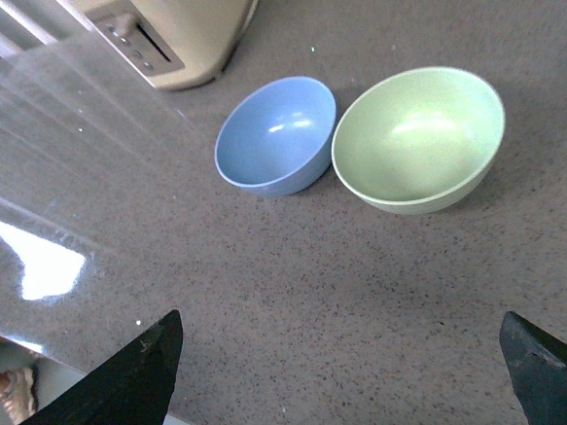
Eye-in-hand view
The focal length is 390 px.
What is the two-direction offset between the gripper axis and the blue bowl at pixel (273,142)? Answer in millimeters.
40 mm left, then 59 mm down
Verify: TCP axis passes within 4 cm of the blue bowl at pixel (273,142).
nope
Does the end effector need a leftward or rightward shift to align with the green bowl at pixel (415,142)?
right
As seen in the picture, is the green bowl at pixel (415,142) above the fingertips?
yep
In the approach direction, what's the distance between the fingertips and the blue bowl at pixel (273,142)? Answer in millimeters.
roughly 351 mm
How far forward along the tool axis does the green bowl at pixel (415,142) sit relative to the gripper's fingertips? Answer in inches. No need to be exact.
roughly 11 in
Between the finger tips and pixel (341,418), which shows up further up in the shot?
the finger tips
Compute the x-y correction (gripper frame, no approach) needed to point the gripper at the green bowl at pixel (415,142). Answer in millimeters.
97 mm right, then 36 mm down
